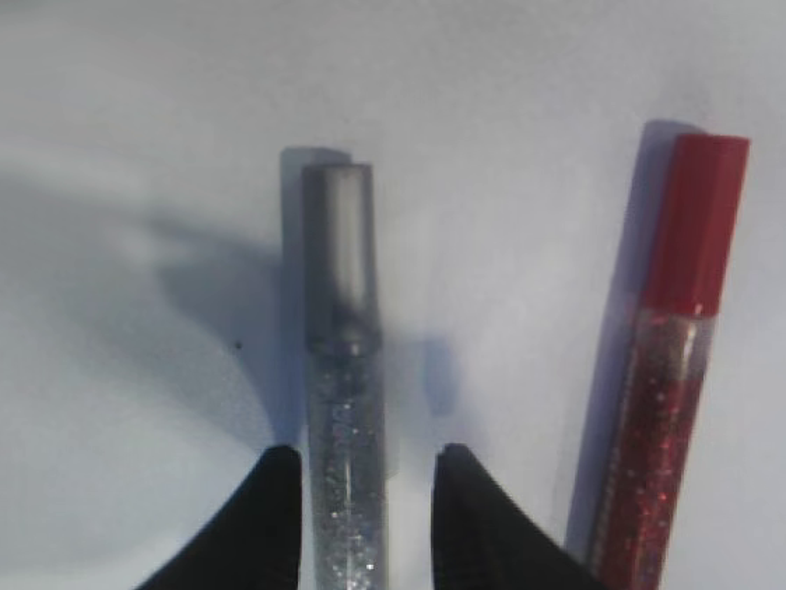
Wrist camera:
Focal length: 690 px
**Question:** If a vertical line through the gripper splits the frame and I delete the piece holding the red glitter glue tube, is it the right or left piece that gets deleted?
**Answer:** right

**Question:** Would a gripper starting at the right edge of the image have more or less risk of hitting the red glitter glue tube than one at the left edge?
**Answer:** more

